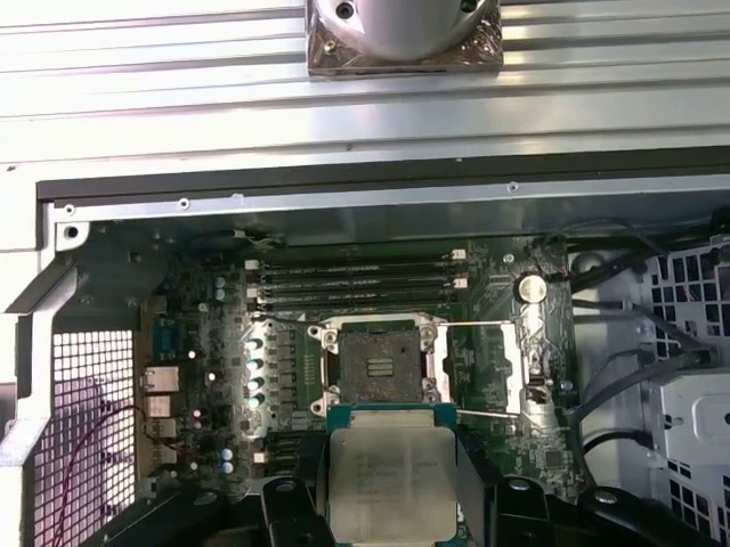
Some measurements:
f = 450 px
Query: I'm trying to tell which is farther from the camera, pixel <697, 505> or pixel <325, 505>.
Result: Pixel <697, 505>.
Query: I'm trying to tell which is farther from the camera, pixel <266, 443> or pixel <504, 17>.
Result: Pixel <504, 17>.
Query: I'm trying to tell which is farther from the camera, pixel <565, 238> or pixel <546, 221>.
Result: Pixel <565, 238>.
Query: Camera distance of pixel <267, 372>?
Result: Approx. 33.0 cm.
